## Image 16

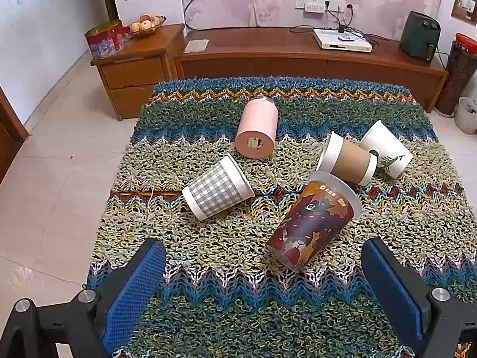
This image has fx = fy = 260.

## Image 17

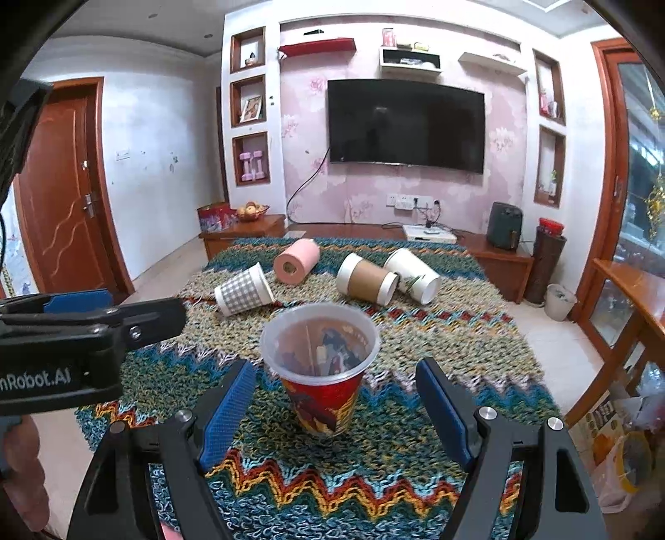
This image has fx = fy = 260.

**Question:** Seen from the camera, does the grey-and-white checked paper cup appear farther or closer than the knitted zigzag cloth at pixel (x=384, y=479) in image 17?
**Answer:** farther

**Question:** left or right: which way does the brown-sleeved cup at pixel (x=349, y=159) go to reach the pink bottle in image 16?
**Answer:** left

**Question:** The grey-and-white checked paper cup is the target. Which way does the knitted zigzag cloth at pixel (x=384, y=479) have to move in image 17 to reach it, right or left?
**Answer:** left

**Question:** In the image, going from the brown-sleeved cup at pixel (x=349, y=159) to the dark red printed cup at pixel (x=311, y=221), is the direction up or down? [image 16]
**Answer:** down

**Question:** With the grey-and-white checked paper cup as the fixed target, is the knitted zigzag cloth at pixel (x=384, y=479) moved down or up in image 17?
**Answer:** up

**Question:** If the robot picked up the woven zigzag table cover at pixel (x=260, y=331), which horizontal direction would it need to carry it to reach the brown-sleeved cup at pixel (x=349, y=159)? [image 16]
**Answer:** right

